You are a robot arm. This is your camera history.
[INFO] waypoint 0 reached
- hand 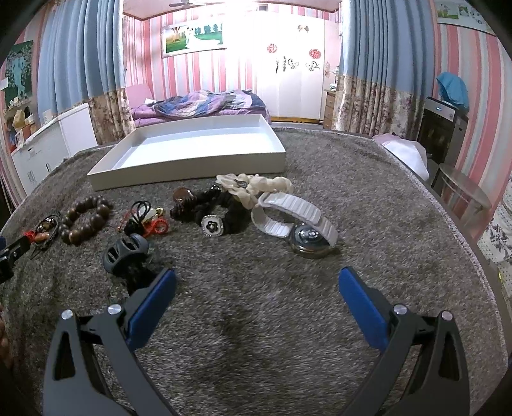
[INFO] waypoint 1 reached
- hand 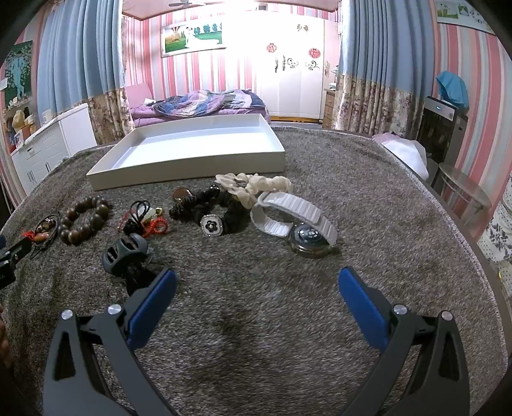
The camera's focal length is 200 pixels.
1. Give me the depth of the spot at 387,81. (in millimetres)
1121
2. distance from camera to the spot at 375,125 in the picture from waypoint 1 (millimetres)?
1388
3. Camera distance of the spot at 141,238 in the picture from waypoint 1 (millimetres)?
149
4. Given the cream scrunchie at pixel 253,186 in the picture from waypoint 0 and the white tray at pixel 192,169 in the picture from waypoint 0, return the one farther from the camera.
white tray
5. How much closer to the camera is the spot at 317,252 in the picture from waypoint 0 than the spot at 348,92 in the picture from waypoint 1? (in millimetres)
1071
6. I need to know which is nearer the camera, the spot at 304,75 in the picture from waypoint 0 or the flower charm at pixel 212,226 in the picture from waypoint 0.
flower charm at pixel 212,226 in the picture from waypoint 0
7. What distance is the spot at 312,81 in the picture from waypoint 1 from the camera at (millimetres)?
2906
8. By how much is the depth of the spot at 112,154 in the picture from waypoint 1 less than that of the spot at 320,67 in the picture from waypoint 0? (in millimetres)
2406
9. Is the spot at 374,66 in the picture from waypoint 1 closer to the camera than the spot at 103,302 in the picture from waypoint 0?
no
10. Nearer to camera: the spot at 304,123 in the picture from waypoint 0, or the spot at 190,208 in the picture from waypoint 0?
spot at 190,208 in the picture from waypoint 0
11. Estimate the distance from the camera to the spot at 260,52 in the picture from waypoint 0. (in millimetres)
2598
